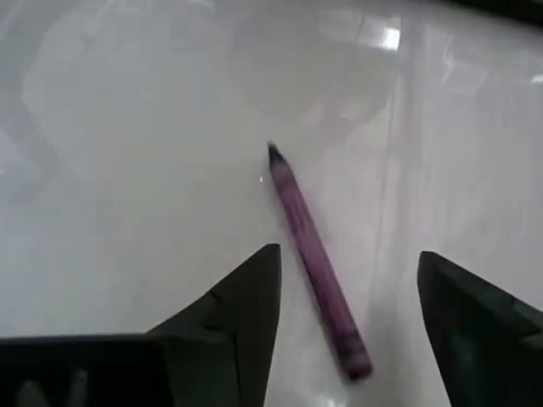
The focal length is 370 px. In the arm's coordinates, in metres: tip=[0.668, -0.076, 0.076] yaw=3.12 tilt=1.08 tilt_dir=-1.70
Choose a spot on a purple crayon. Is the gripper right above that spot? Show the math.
Purple crayon: at (347, 340)
Spot straight below the gripper: (334, 297)
Offset right in the image ≈ 0.004 m
Offset up in the image ≈ -0.014 m
Image right, in the arm's axes = (cos(yaw), sin(yaw)) = (cos(3.12), sin(3.12)) = (-1.000, 0.022)
Image up, in the arm's axes = (-sin(yaw), cos(yaw)) = (-0.022, -1.000)
Move = offset right × image right + offset up × image up = 0.004 × (-1.000, 0.022) + (-0.014) × (-0.022, -1.000) = (-0.004, 0.014) m
New position = tip + move = (0.668, -0.076) + (-0.004, 0.014) = (0.664, -0.062) m
Length of the move = √((-0.004)² + 0.014²) = 0.015 m
Lined up (within 0.02 m)? 0.015 < 0.02, so yes
